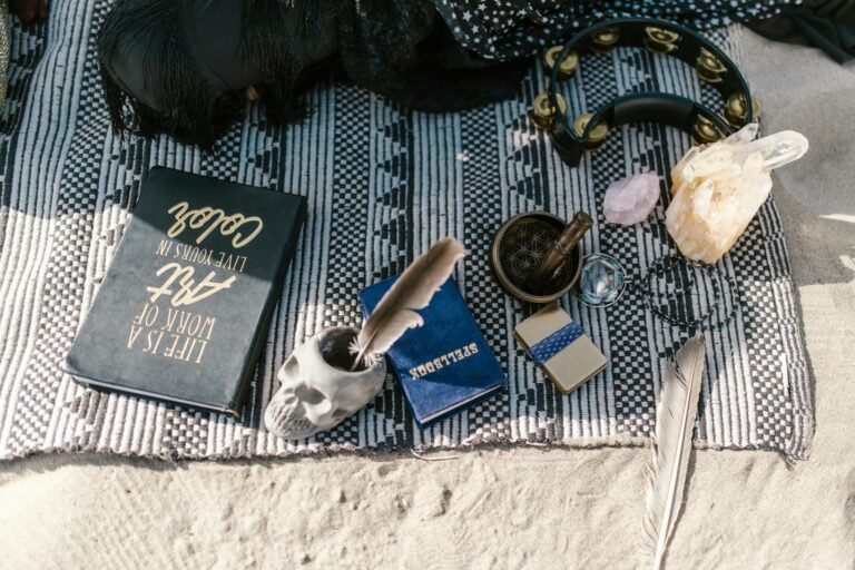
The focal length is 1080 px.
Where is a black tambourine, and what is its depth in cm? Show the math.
Location: (644, 102)
Endpoints: (534, 100), (746, 82)
Apparent span = √((746 - 534)² + (100 - 82)²) = 213 px
Physical span ≈ 20.4 cm
Distance from the camera = focal length × physical span / apparent span = 1080 × 20.4 / 213 = 103.4 cm
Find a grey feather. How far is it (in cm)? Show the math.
Location: (406, 300)
Endpoints: (353, 366), (457, 241)
Apparent span = √((457 - 353)² + (366 - 241)²) = 163 px
Physical span ≈ 12.5 cm
Distance from the camera = focal length × physical span / apparent span = 1080 × 12.5 / 163 = 82.8 cm
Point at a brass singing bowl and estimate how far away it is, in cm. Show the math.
Location: (528, 254)
Endpoints: (509, 219), (557, 297)
Apparent span = √((557 - 509)² + (297 - 219)²) = 92 px
Physical span ≈ 8.2 cm
Distance from the camera = focal length × physical span / apparent span = 1080 × 8.2 / 92 = 96.3 cm
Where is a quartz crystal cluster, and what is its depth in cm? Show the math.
Location: (725, 189)
Endpoints: (677, 246), (785, 130)
Apparent span = √((785 - 677)² + (246 - 130)²) = 158 px
Physical span ≈ 13.9 cm
Distance from the camera = focal length × physical span / apparent span = 1080 × 13.9 / 158 = 95.0 cm
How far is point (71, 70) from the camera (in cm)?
107.4
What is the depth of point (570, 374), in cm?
94.7
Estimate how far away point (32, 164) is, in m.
1.034
